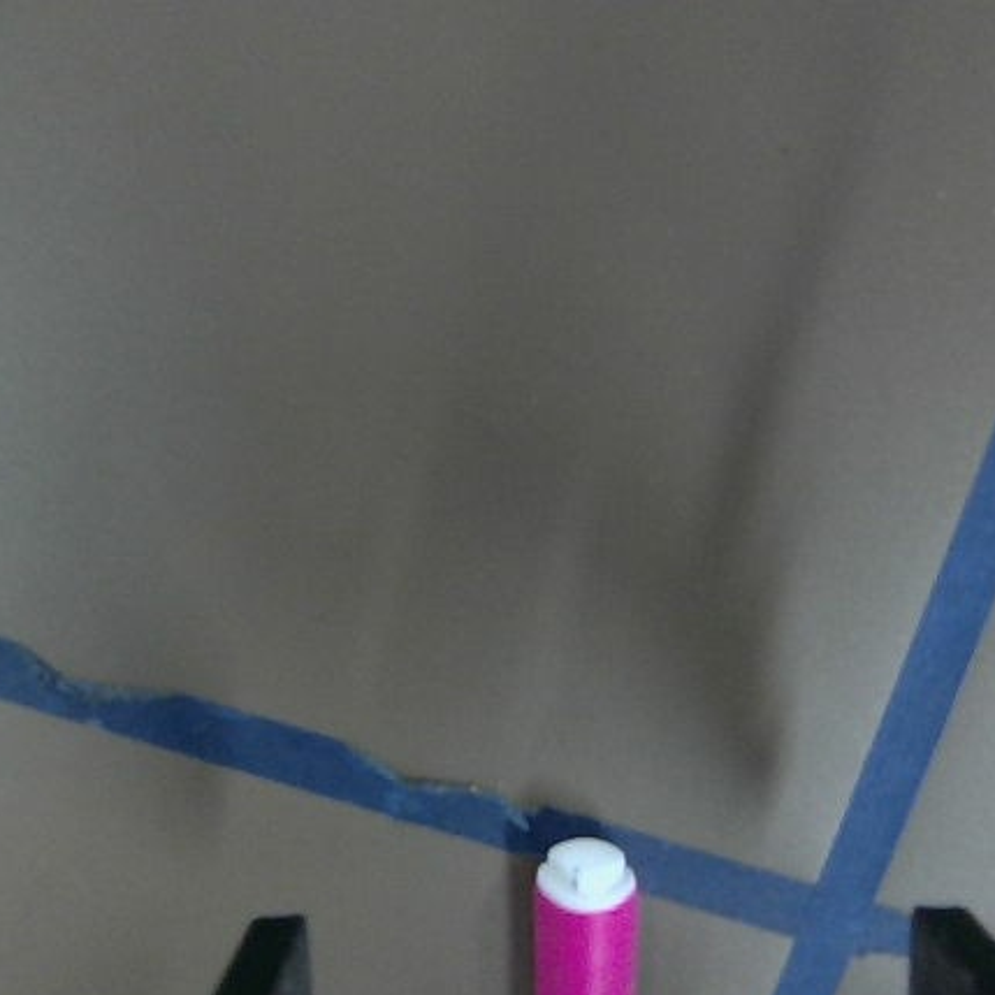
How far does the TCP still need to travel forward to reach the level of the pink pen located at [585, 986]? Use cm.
0.5 centimeters

